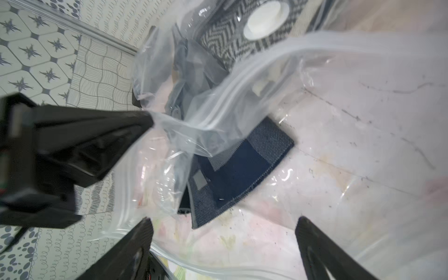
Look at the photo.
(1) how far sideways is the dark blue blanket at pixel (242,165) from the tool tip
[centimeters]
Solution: Right 2.9 cm.
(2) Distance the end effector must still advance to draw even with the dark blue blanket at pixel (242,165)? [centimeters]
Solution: Approximately 13.3 cm.
